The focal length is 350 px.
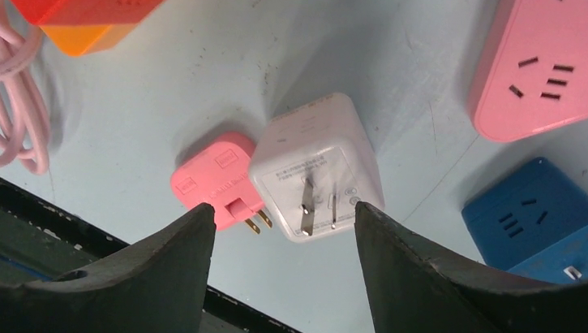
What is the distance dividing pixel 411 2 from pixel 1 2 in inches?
8.68

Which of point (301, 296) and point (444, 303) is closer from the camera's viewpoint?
point (444, 303)

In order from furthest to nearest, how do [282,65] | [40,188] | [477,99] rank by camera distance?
1. [40,188]
2. [282,65]
3. [477,99]

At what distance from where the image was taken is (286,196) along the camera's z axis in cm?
17.7

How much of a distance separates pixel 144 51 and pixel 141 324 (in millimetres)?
185

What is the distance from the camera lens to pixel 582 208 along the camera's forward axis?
168 mm

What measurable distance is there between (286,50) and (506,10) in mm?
110

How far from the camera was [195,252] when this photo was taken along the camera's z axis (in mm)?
113

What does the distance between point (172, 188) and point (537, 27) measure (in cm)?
22.3

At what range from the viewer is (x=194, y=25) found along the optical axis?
202mm

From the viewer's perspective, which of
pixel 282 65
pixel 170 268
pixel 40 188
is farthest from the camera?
pixel 40 188

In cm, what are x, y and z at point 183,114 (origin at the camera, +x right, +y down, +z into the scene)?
(-7.4, -3.4, 23.0)

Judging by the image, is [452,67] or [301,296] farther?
[301,296]

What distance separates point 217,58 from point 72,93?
11.0 cm

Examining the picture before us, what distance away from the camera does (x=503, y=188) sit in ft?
0.700

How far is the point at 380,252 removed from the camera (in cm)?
11.0

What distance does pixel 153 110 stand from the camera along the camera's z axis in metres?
0.231

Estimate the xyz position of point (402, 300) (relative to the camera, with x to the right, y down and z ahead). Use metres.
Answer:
(0.028, 0.034, 0.090)

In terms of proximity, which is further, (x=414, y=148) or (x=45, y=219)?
(x=45, y=219)

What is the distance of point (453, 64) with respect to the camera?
0.194 m

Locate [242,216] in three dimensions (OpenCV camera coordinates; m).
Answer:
(-0.037, 0.035, 0.244)

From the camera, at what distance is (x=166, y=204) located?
267 millimetres

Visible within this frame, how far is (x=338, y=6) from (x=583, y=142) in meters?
0.161
